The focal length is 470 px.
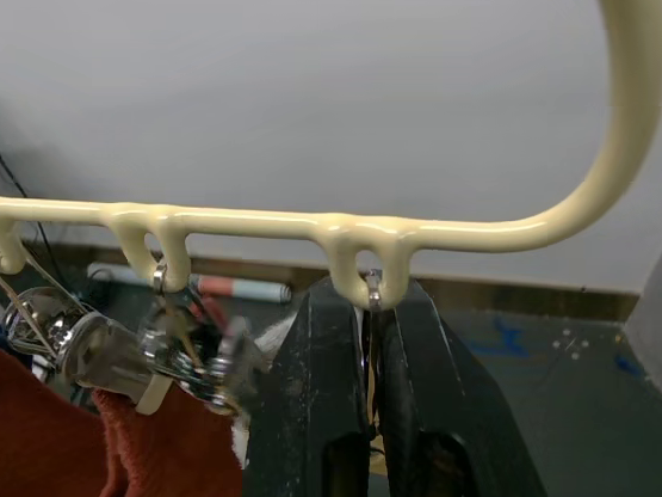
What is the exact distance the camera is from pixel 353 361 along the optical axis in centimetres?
6.8

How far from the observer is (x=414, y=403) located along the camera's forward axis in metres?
0.063

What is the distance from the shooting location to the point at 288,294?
3.725 ft

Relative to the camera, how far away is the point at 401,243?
0.236ft

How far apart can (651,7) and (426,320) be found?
0.053 m

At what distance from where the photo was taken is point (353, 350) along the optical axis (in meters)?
0.070

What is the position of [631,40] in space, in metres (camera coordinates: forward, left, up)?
(0.063, -0.041, 0.028)

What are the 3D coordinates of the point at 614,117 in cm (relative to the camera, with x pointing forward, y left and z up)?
(6.8, -4.2, 1.9)

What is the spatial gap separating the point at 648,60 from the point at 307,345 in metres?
0.062

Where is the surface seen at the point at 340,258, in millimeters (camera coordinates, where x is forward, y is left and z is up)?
(75, -1, -2)

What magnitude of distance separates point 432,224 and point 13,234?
0.273 ft

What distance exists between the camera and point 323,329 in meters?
0.074

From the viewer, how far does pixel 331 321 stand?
0.250ft

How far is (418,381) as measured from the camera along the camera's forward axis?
66 millimetres

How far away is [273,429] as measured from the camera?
62mm
